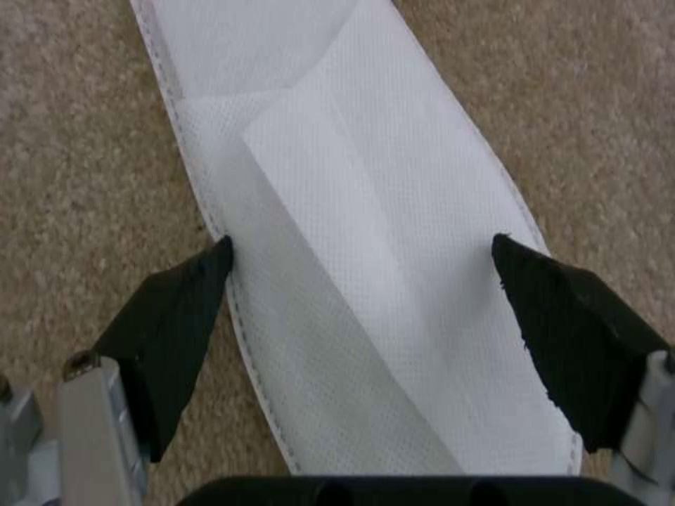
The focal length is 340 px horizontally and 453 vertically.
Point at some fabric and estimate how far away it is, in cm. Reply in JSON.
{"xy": [362, 197], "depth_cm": 13.4}
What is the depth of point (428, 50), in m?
0.148
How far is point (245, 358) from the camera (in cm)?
12.3
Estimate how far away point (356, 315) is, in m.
0.125
